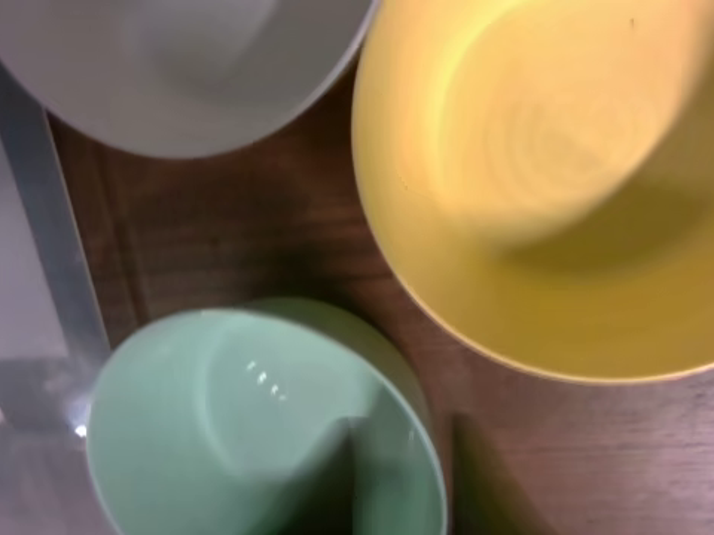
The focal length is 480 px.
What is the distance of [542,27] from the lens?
13.8 centimetres

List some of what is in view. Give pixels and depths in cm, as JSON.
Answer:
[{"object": "yellow bowl", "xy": [604, 179], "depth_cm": 14.4}]

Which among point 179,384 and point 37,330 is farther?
point 37,330

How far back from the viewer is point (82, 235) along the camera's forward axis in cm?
20.0

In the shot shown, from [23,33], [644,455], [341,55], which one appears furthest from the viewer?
[644,455]

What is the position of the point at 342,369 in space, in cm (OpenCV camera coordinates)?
(-0.5, 3.9, 18.6)

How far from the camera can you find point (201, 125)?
0.506 feet

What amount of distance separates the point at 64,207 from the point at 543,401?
7.76 inches

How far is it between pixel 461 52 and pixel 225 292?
12.1cm

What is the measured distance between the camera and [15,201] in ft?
0.66

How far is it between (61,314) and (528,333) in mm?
188

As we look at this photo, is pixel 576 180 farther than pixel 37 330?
No

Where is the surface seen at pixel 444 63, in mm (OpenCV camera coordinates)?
(26, -62, 143)

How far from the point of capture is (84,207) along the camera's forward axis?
19.6 centimetres

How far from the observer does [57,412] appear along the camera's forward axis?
22.6 cm

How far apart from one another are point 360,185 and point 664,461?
15.0cm

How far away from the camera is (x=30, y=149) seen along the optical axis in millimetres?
192

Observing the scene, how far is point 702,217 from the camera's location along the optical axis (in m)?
0.14
